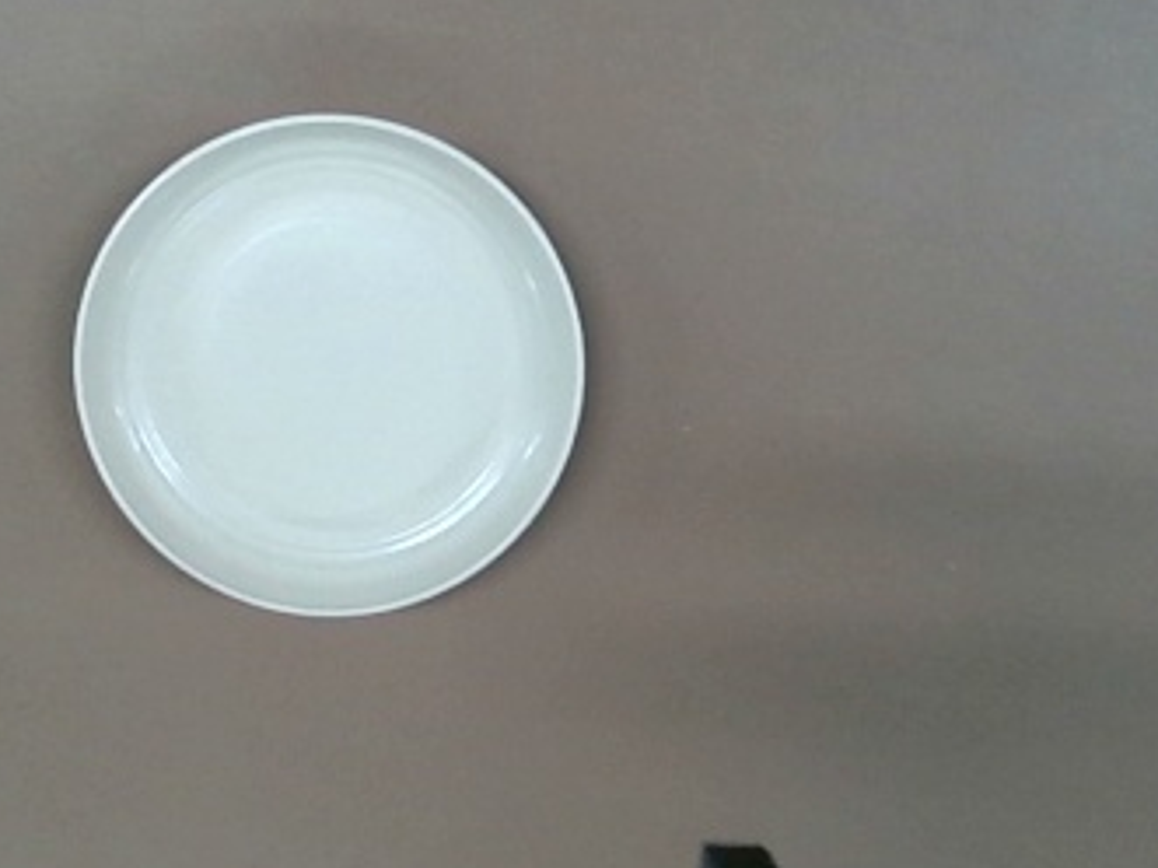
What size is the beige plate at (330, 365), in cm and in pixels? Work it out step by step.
Actual size: about 19.9 cm
Edge pixels: (75, 367), (585, 367)
Size in pixels = 585 - 75 = 510 px
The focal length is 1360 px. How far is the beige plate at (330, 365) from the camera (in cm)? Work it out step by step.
Depth = focal length * actual size / size in pixels = 1360 * 19.9 / 510 = 53.1 cm
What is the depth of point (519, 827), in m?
0.583
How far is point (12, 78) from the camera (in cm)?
53.5
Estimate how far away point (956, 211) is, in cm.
53.3
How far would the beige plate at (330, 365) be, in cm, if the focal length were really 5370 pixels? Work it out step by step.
Depth = focal length * actual size / size in pixels = 5370 * 19.9 / 510 = 209.5 cm
